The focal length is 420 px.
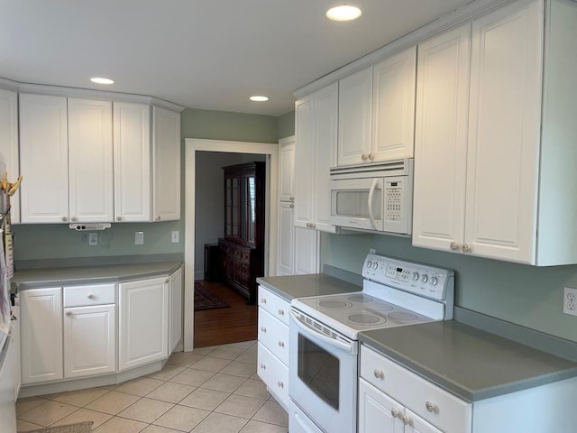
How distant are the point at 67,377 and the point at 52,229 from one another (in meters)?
1.24

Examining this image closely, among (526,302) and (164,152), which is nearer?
(526,302)

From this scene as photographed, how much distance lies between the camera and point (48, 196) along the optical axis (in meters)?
3.36

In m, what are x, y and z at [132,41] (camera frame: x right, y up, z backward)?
(-0.85, 0.96, -2.31)

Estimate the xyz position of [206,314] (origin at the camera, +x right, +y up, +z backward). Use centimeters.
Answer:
(-107, -127, -546)

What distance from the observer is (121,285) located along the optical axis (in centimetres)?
334

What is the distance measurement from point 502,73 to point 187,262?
127 inches

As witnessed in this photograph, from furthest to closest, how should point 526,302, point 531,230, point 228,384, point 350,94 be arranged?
point 228,384, point 350,94, point 526,302, point 531,230

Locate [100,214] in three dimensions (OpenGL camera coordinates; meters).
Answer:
(-1.57, 0.02, -3.53)

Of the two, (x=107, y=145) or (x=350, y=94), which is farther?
(x=107, y=145)

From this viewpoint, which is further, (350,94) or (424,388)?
(350,94)

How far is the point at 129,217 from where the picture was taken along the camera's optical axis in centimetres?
362

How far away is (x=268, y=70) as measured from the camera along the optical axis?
2.84 metres

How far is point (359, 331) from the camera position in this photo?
2020 mm

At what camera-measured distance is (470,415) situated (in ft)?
4.70

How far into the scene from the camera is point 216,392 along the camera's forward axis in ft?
10.8

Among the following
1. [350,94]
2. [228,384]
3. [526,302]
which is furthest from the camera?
[228,384]

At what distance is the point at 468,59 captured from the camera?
72.0 inches

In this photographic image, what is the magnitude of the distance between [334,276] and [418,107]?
1.65 metres

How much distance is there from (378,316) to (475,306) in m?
0.50

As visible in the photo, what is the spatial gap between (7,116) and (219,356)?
2.68 m

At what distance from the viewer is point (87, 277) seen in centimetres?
328

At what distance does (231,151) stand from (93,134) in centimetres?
130
